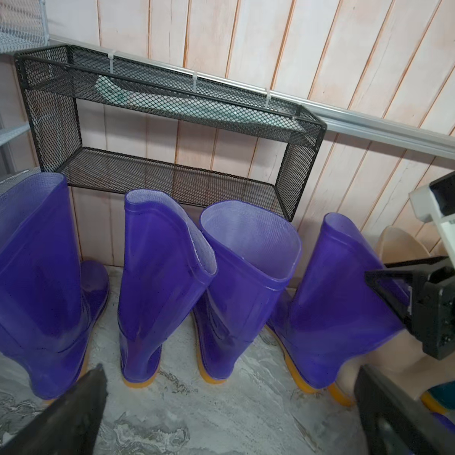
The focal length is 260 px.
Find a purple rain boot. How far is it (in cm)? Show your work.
Location: (231, 307)
Endpoints: (241, 353), (252, 205)
Apparent size = √((252 − 241)² + (353 − 205)²) = 148 px
Actual size ≈ 18.6 cm
Depth = focal length × actual size / apparent size = 260 × 18.6 / 148 = 32.7 cm
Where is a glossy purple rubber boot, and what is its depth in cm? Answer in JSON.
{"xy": [7, 276], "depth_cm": 21.3}
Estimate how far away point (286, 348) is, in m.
0.459
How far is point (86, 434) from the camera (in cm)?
8.1
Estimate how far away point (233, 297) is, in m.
0.304
